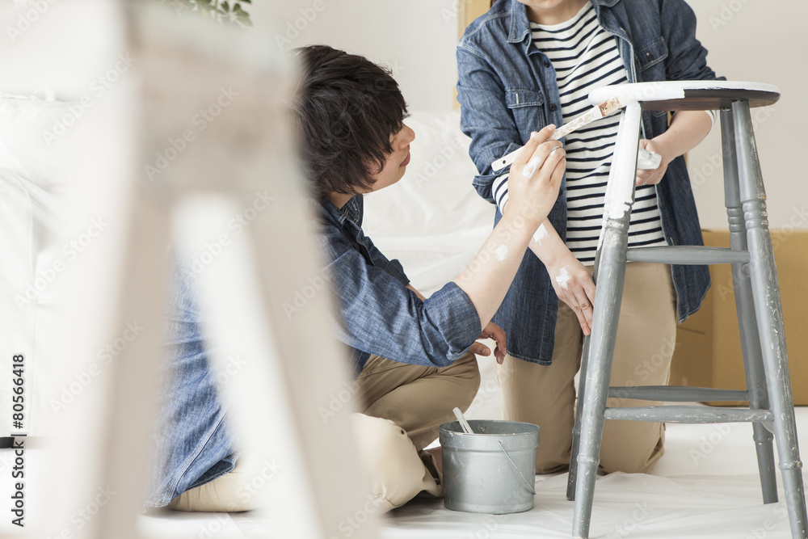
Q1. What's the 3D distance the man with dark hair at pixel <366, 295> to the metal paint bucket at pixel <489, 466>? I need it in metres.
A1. 0.46 m

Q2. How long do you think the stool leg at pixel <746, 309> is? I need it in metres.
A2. 0.70 m

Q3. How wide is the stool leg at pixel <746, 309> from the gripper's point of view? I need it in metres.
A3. 0.03 m

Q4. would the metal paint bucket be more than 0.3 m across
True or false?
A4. false

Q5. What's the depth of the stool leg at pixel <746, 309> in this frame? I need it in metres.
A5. 1.95 m

